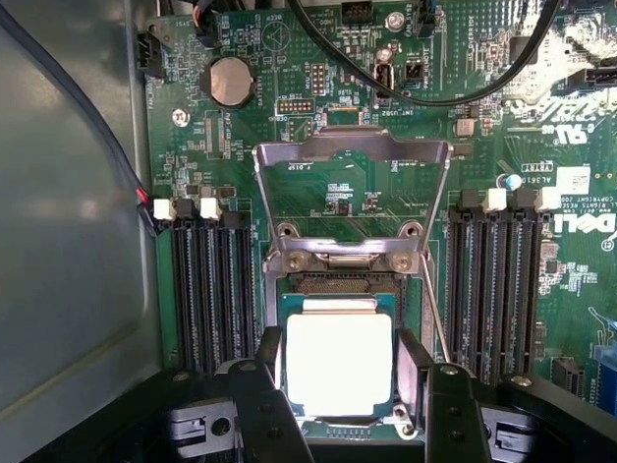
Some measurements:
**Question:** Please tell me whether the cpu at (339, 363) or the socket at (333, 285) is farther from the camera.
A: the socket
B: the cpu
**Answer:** A

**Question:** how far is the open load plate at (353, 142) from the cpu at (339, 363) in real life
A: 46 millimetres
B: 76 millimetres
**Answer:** B

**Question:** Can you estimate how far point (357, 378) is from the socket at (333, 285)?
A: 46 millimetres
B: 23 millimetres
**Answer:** A

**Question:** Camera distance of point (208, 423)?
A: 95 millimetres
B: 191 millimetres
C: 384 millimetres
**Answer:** A

